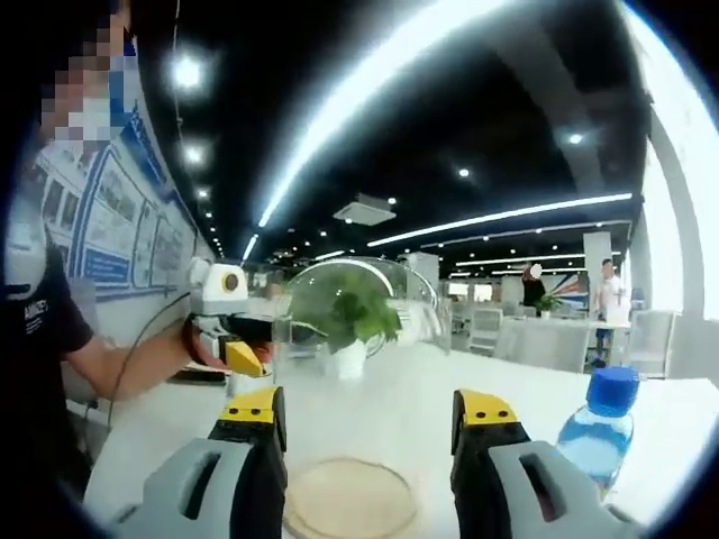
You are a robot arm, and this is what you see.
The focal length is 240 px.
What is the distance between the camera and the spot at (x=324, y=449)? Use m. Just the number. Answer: 0.29
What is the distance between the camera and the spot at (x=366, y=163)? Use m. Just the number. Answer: 2.97
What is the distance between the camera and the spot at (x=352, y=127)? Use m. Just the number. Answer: 2.32
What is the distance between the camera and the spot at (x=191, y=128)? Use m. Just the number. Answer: 1.93
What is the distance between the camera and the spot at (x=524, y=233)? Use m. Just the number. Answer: 4.09
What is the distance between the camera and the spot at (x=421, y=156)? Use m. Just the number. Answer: 2.70
